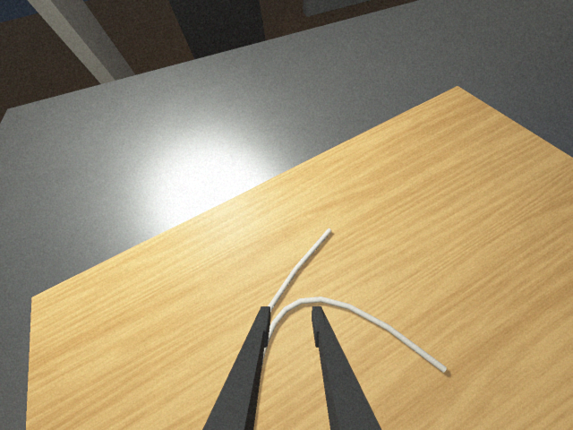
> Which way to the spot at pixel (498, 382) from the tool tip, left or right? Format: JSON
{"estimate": "right"}
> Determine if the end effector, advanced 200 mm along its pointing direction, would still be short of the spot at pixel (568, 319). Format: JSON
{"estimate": false}
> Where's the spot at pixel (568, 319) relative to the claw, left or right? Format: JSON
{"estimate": "right"}
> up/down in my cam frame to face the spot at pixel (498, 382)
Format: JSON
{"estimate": "down"}
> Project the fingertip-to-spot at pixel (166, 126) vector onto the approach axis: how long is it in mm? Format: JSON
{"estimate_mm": 288}
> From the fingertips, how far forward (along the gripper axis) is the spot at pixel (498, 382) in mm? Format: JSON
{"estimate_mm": 45}
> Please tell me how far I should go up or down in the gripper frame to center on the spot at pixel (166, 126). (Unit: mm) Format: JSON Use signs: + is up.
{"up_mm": 163}
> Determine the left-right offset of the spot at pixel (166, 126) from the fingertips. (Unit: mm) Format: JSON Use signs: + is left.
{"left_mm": 220}
